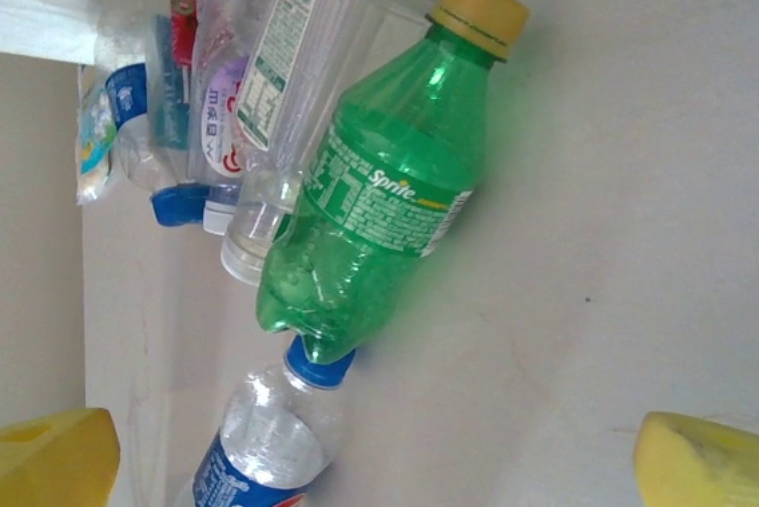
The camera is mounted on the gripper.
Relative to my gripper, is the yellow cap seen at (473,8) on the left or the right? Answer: The yellow cap seen at (473,8)? right.
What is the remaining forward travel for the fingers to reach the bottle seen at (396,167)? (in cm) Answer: Around 10.0 centimetres forward.
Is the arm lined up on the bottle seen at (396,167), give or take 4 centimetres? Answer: yes
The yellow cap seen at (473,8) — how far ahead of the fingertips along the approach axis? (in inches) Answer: About 4.4 inches.
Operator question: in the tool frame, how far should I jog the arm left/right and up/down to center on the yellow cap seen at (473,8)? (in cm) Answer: It's 3.1 centimetres right and 6.6 centimetres up in the gripper's frame.
